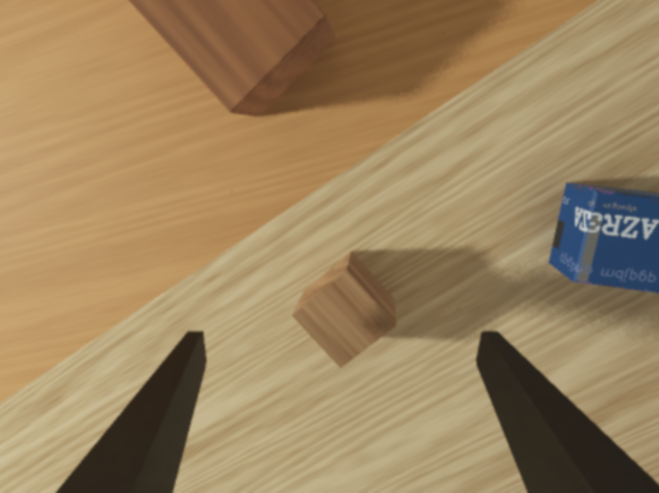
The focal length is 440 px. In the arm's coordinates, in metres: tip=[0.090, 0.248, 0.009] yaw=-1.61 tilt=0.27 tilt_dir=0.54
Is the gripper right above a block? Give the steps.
Block: at (346, 310)
Going straight down, the gripper lands at: (347, 317)
Offset right in the image: about 0.000 m
Offset up in the image: about 0.003 m
Image right, in the arm's axes = (cos(yaw), sin(yaw)) = (cos(-1.61), sin(-1.61)) = (-0.039, -0.999)
Image up, in the arm's axes = (-sin(yaw), cos(yaw)) = (0.999, -0.039)
Move = offset right * image right + offset up * image up = 0.000 * (-0.039, -0.999) + 0.003 * (0.999, -0.039) = (0.003, 0.000) m
New position = tip + move = (0.090, 0.248) + (0.003, 0.000) = (0.093, 0.248) m
Length of the move = sqrt(0.003^2 + 0.000^2) = 0.003 m
Lined up (within 0.02 m)? 0.003 < 0.02, so yes
